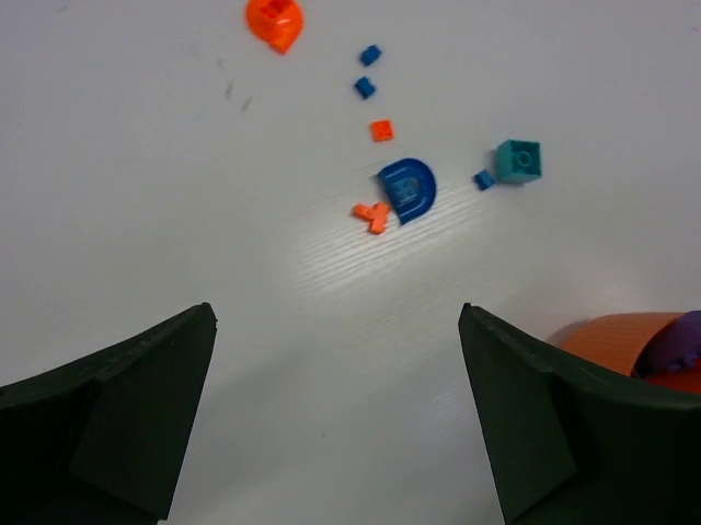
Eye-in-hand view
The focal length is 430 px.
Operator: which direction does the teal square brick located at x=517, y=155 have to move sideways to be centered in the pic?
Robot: left
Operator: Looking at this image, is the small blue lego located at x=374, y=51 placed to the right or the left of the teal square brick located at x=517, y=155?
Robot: left
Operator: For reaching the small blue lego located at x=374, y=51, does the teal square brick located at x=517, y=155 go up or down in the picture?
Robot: up
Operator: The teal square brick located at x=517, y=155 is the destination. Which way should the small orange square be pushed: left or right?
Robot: right
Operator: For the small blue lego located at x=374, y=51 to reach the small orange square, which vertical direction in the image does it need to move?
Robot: down
